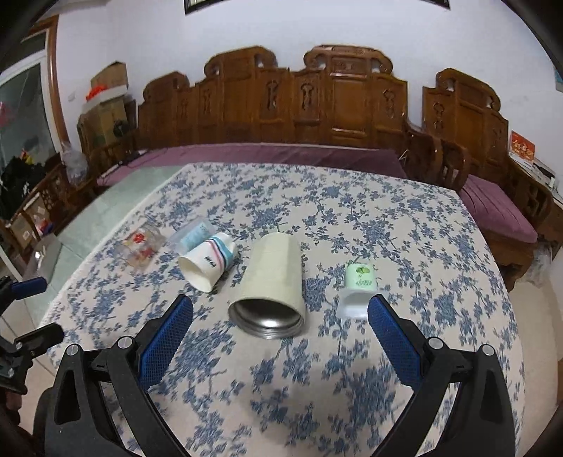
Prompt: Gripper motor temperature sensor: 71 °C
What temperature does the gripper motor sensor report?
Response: The gripper motor sensor reports a temperature of 71 °C.

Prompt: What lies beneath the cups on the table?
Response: A leaf-patterned cloth

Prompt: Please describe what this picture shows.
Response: A gripper is positioned over a table covered with a leaf-patterned cloth holding several cups and small items, with carved wooden seating against the walls behind it.

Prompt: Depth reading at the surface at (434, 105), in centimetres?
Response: 85.1

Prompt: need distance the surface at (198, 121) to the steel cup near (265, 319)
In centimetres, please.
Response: 156.4

